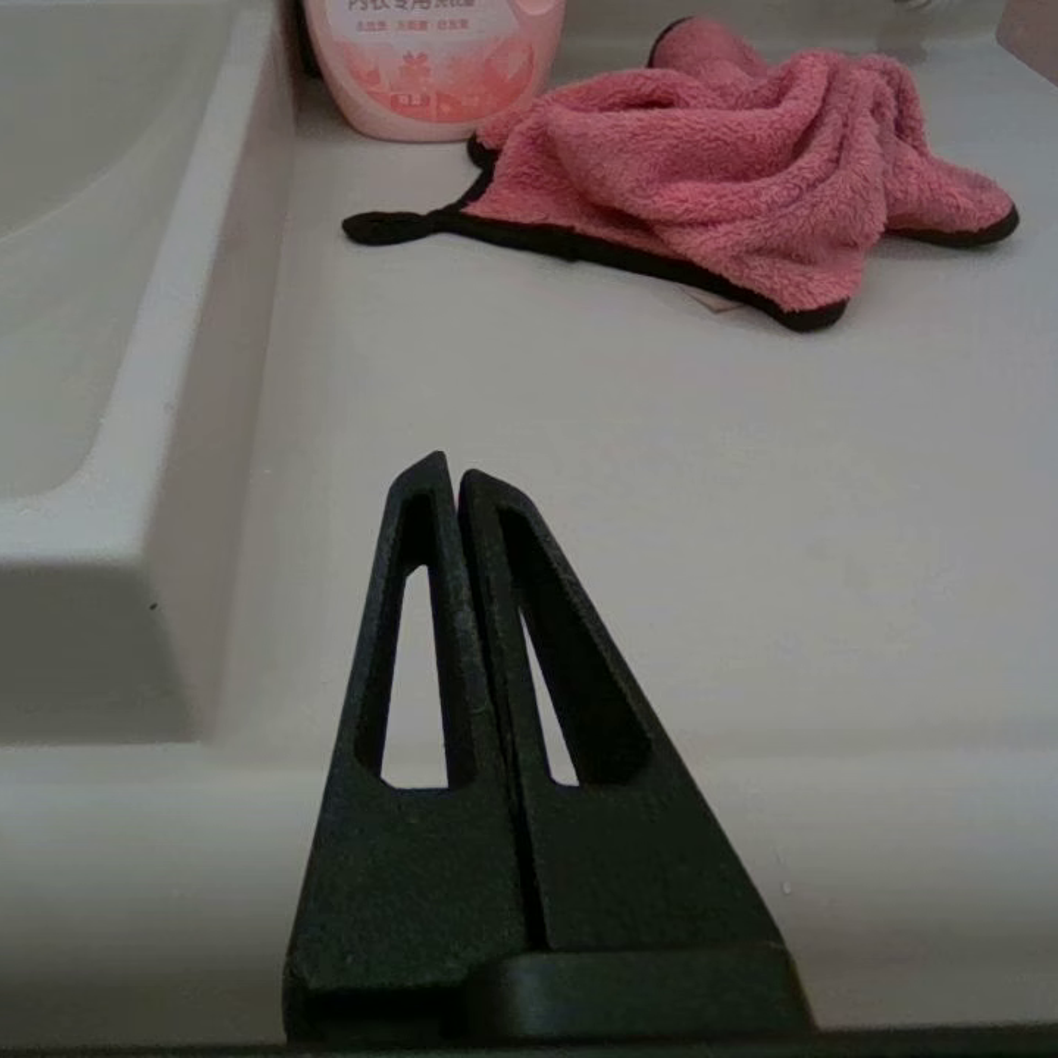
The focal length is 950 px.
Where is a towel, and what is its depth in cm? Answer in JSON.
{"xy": [744, 168], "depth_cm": 30.0}
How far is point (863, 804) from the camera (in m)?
0.182
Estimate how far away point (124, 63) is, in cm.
39.1
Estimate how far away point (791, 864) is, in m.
0.176
